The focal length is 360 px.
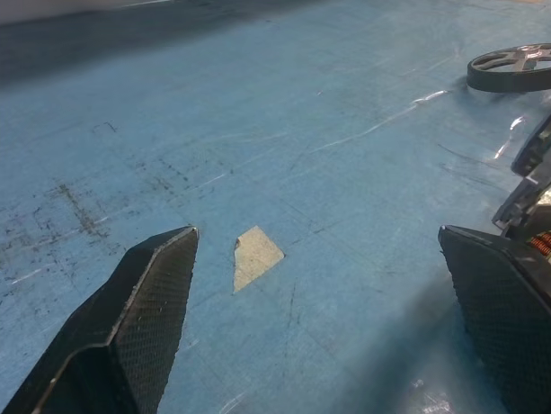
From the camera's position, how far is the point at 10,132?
0.241m

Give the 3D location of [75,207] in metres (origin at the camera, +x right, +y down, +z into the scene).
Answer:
(-0.103, 0.000, 0.184)

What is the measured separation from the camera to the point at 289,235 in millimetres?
169

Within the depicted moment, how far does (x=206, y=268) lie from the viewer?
0.507 feet

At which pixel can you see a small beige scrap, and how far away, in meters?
[254,254], 0.161 meters

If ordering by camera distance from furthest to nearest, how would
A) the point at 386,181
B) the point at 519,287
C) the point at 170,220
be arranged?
the point at 386,181, the point at 170,220, the point at 519,287

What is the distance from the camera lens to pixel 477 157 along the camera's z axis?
0.218 metres

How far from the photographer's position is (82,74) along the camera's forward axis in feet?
1.019

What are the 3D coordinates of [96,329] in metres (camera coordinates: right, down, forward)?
(-0.031, 0.021, 0.061)

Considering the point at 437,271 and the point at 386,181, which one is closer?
the point at 437,271

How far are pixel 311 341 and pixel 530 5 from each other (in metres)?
0.594

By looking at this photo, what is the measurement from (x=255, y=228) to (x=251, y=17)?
35.9 cm

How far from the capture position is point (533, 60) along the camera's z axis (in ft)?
0.879

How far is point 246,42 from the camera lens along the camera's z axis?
367 millimetres

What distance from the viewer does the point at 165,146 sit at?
225 millimetres

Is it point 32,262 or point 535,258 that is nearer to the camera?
point 535,258

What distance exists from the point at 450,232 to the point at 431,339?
5.3 cm

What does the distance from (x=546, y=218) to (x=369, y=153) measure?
0.109 metres
